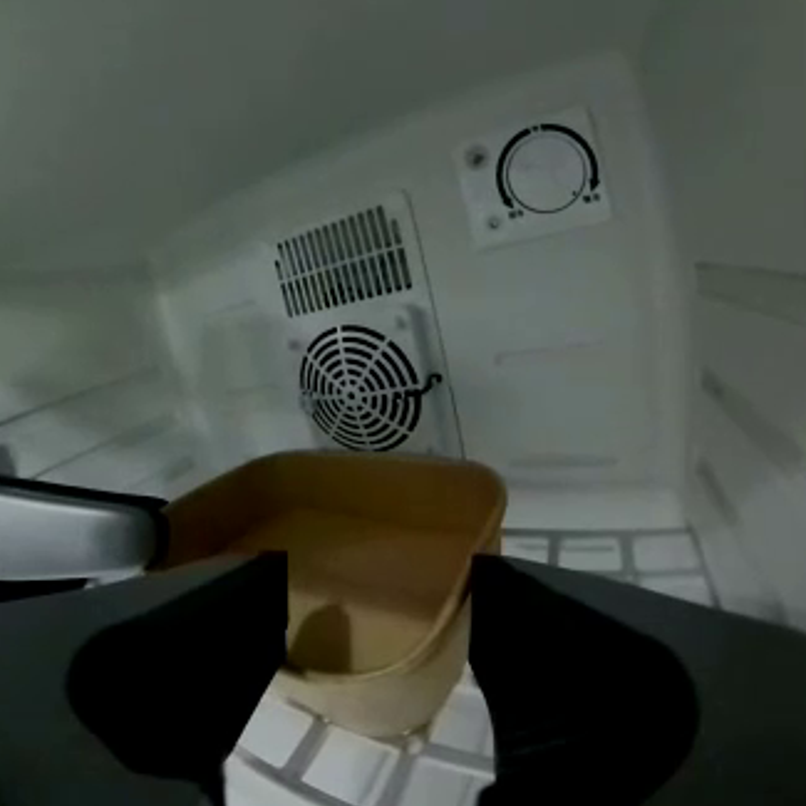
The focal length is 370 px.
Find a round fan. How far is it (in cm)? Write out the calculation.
Location: (363, 393)
Opposite edges: (301, 359), (417, 417)
Size in pixels = sqrt((417 - 301)^2 + (417 - 359)^2) = 130 px
Physical size ≈ 7.9 cm
Depth = focal length * physical size / size in pixels = 370 * 7.9 / 130 = 22.5 cm
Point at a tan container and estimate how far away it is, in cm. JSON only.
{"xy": [380, 534], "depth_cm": 15.3}
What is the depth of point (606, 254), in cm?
14.7
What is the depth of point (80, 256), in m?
0.220
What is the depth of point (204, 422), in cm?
30.7
